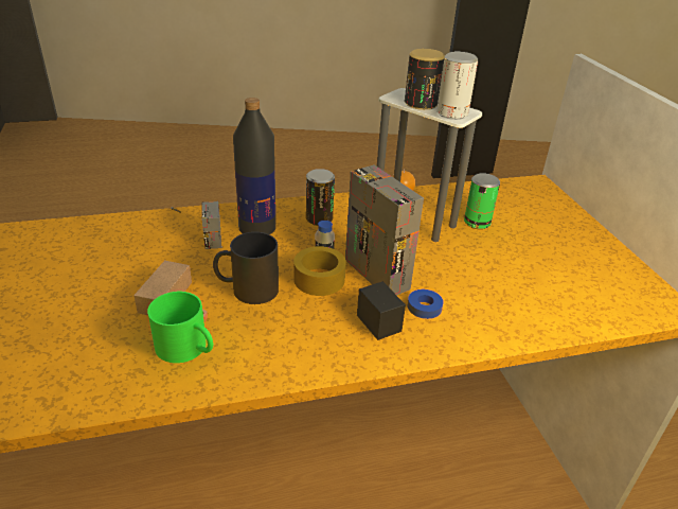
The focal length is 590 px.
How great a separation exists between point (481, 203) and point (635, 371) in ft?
1.810

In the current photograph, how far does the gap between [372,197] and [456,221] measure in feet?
1.173

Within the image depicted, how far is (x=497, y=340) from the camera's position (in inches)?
43.89

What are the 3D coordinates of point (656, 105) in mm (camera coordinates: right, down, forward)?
(680, -319, 1265)

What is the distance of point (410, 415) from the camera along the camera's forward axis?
1.902 meters

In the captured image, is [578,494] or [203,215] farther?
[578,494]

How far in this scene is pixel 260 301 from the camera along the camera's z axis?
3.831 ft

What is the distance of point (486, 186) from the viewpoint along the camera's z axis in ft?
4.473

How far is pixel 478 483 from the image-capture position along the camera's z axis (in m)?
1.711

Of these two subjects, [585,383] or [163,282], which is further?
[585,383]

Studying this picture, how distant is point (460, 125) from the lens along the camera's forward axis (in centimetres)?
120.8

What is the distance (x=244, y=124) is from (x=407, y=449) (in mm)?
1108

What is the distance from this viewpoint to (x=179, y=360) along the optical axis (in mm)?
1029

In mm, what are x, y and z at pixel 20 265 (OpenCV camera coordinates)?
(-668, 23, 1239)

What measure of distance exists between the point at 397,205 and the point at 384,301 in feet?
0.586

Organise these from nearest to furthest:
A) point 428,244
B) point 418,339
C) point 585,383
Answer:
point 418,339, point 428,244, point 585,383

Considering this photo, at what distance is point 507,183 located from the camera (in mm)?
1634
